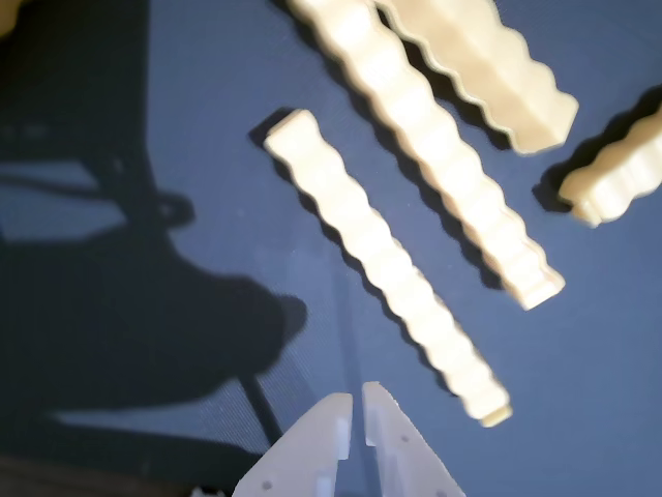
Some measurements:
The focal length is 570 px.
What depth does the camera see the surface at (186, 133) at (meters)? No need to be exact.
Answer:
0.12 m.
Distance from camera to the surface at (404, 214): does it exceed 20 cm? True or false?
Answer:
False.
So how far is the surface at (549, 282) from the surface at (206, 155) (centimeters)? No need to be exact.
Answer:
9 cm.
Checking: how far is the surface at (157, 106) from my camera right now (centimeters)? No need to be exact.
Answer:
12 cm.
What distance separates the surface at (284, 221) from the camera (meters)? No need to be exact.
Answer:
0.13 m.
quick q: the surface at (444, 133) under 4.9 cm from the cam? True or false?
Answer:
False.
